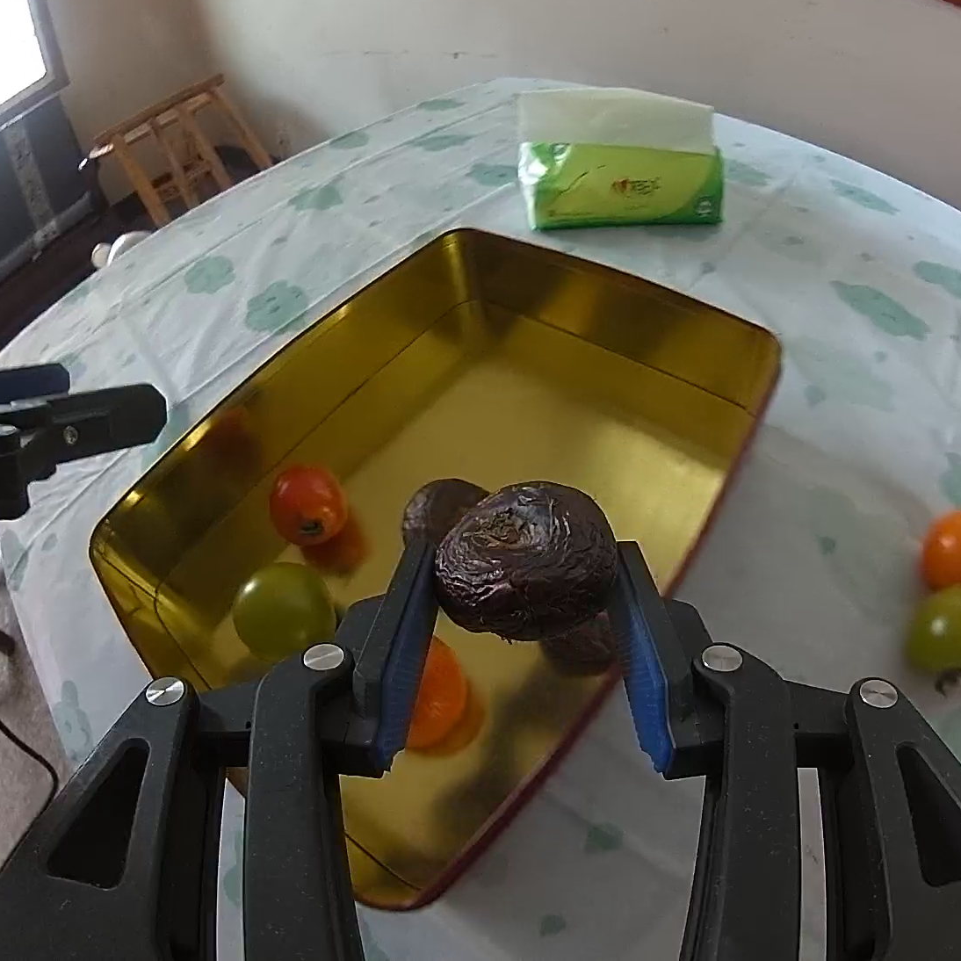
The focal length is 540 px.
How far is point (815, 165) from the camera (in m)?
0.42
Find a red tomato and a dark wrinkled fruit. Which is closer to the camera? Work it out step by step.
Red tomato: pixel (305, 502), depth ≈ 19.0 cm
Dark wrinkled fruit: pixel (524, 566), depth ≈ 10.2 cm
Comparison: 10.2 < 19.0
Closer to the camera: dark wrinkled fruit
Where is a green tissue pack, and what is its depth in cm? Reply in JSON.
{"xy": [603, 157], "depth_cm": 31.7}
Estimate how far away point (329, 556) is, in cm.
20.3
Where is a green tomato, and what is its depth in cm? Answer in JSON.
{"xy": [280, 614], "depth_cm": 15.6}
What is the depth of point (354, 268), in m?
0.34
